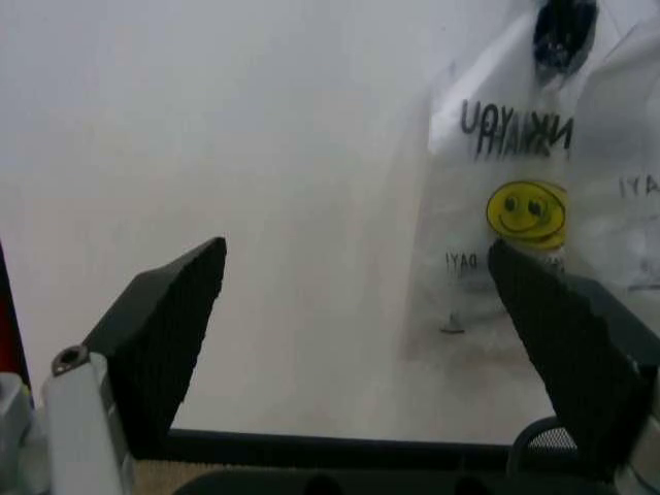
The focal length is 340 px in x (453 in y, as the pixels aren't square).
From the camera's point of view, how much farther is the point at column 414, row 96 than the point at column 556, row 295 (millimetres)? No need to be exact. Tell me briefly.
My estimate is 369 millimetres.
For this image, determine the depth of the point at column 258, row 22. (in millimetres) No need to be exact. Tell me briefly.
441 millimetres or so.
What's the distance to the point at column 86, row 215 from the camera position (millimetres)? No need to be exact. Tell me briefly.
I'd estimate 502 millimetres.
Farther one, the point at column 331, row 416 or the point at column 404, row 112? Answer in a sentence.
The point at column 331, row 416 is the more distant one.
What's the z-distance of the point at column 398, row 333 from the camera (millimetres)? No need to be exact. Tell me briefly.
Around 540 millimetres.
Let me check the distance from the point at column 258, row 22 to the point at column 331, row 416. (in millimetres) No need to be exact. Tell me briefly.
It's about 474 millimetres.
